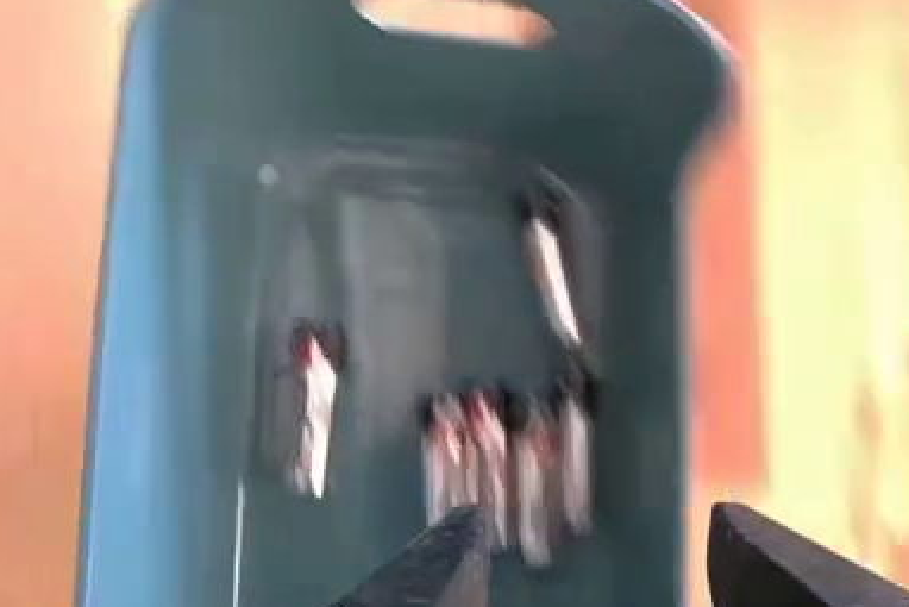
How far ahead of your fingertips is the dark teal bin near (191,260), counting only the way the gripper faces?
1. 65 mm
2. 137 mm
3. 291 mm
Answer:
2. 137 mm
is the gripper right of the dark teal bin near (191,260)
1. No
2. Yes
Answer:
2. Yes
